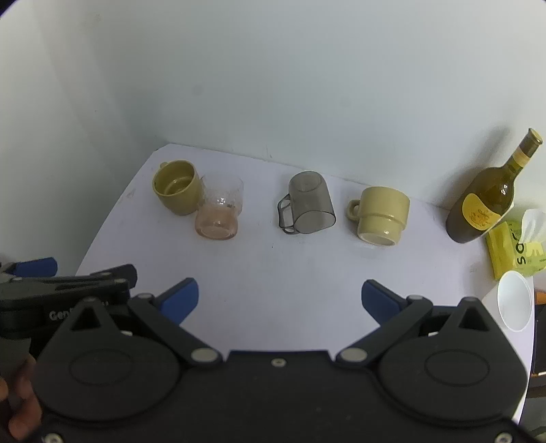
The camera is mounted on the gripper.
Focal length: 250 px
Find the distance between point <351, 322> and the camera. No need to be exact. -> Approximately 0.34 m.
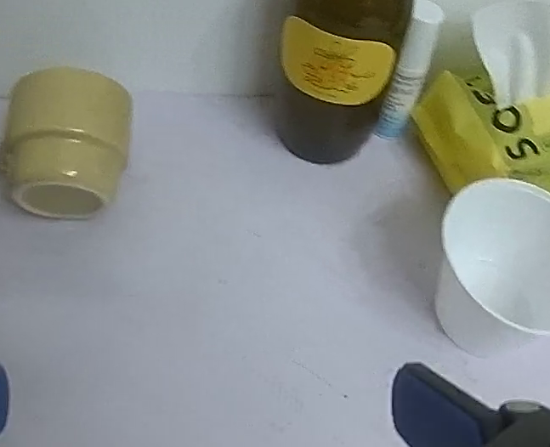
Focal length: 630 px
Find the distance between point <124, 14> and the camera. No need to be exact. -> Approximately 0.44 m.
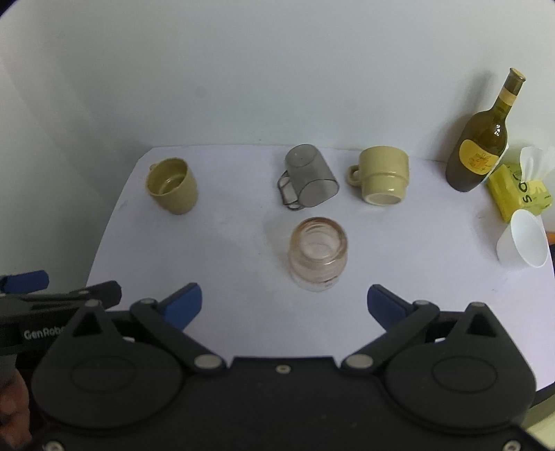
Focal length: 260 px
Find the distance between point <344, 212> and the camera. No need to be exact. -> Approximately 0.42 m.
